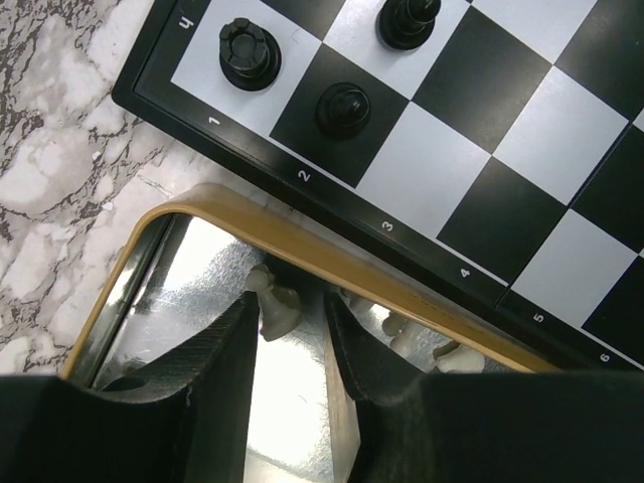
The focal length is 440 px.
> How much distance lies between point (120, 229) and point (177, 29), point to point in mm? Digits only.
70
> How much distance lies between point (390, 85) and point (167, 311), point to point in mm? Digits only.
109
> How much distance lies between point (272, 224) and point (236, 221), point to point in mm? Digits only.
19
> Could you estimate how far point (390, 85) is from the camera in mm? Digits only.
131
